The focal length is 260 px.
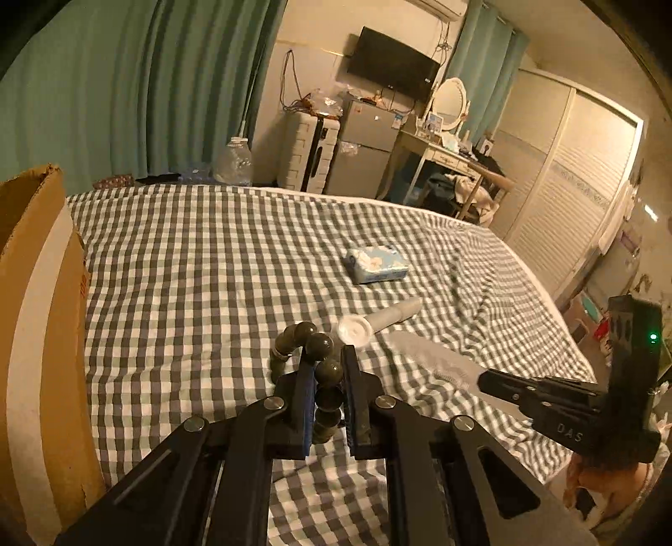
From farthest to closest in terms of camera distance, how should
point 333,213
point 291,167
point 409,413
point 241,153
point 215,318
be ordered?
1. point 291,167
2. point 241,153
3. point 333,213
4. point 215,318
5. point 409,413

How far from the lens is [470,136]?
70.07 inches

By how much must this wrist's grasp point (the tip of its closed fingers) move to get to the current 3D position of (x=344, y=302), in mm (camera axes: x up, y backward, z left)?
(15, -156, -19)

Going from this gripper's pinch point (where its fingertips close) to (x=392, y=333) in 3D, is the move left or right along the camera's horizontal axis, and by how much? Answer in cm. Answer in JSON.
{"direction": "right", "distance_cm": 6.8}

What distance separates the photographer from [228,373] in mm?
197

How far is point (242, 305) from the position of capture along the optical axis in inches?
9.89

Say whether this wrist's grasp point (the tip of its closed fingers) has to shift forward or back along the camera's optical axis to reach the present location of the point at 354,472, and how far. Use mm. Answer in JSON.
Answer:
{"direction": "forward", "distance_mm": 29}

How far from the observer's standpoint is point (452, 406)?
221 millimetres

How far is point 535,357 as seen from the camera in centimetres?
30.4

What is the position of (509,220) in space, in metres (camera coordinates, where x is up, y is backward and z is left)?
(0.536, -1.720, -1.521)

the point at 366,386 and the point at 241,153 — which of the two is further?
the point at 241,153

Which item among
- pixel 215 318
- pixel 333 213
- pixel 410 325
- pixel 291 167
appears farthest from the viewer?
pixel 291 167

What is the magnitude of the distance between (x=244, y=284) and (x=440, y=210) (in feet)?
5.438

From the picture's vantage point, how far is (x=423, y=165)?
160.8cm

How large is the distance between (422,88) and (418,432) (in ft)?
7.348

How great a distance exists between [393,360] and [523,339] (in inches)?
10.46

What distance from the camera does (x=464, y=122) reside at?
1687mm

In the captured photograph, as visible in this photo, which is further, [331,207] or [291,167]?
[291,167]

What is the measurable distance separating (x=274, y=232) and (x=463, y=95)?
7.303 ft

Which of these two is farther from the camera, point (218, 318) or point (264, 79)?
point (264, 79)

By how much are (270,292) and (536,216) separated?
83.80 inches

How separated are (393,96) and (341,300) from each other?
1.971 metres

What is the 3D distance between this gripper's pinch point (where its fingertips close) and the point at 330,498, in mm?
122

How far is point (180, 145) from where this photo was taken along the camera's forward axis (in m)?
1.464

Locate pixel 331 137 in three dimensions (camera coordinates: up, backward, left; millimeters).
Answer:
(883, -1383, -25)

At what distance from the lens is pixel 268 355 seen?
22.1 cm

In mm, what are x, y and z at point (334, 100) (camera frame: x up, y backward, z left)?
(1153, -1325, -45)
